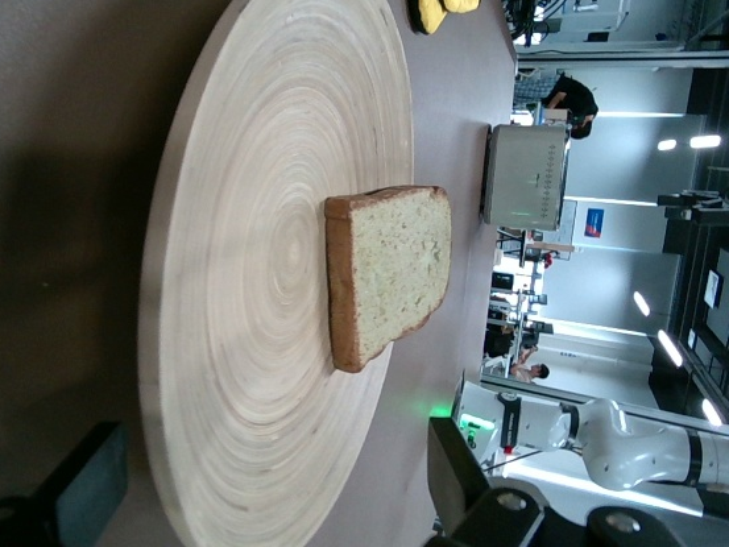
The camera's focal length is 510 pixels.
Horizontal alignment with the bread at (393,270) requires moving which way, left or right?

Right

Which way in the onboard image, up or down, gets the tool pointing at the bread at (393,270)?

Up

How much further along its pointing direction must the tool tip go to reach the level of the bread at (393,270)?

Approximately 19.7 cm

